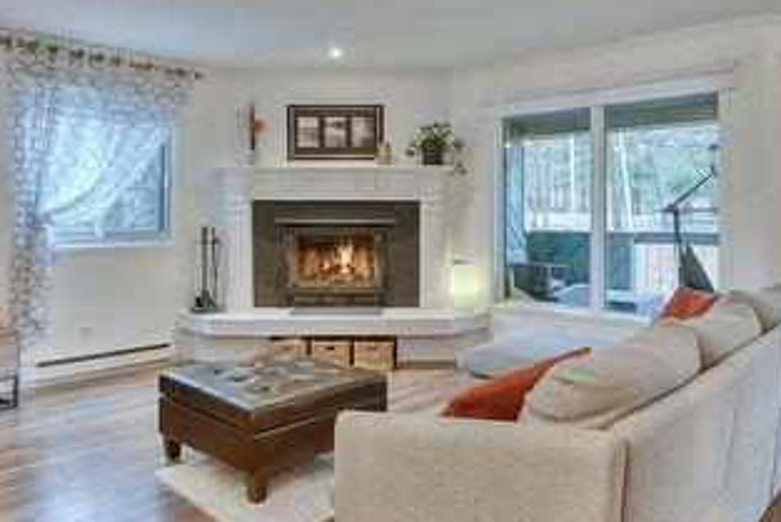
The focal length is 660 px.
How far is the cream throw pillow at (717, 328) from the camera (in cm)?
232.8
